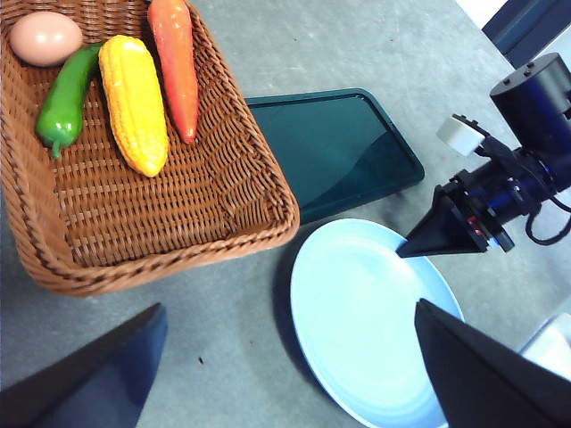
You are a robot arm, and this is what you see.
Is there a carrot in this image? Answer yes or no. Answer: Yes.
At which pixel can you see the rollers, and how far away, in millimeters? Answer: Not in frame.
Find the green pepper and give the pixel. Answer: x=60, y=102
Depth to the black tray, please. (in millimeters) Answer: 498 millimetres.
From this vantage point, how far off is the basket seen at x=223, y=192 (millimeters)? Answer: 373 millimetres.
